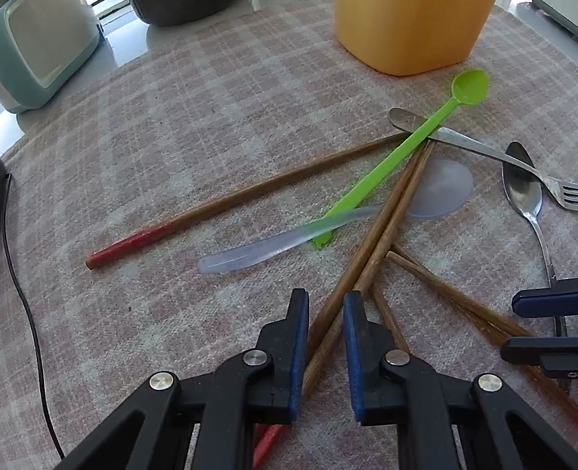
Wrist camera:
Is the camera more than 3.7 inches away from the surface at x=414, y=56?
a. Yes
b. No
a
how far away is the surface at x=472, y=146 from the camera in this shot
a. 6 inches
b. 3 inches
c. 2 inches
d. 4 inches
a
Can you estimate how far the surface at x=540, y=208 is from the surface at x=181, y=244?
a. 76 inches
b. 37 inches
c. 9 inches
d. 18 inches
c
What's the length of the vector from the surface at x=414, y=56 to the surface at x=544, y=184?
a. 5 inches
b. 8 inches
a
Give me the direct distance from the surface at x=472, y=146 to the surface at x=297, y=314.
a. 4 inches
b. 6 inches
b
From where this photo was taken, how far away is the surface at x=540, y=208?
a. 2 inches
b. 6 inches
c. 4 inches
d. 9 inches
b
